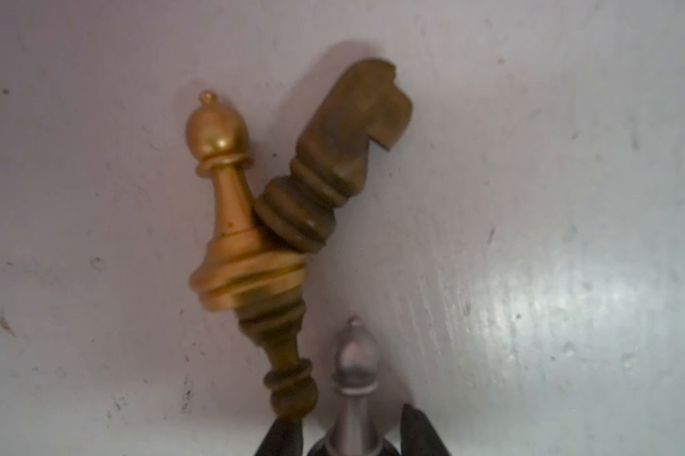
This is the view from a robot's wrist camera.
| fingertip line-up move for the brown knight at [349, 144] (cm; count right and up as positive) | (0, 7) |
